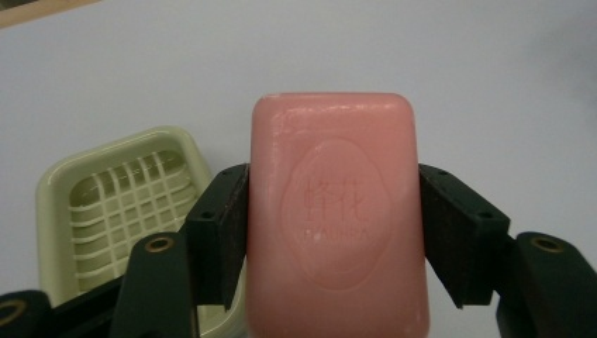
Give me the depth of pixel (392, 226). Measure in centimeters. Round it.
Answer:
Its depth is about 7cm.
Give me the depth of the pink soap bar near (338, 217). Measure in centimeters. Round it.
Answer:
Its depth is about 7cm.
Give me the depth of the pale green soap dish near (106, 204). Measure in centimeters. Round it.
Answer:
Its depth is about 17cm.
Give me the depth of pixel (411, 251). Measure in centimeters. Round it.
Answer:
Its depth is about 7cm.
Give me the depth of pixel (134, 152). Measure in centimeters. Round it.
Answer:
Its depth is about 18cm.
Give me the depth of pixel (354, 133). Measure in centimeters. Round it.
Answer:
Its depth is about 8cm.
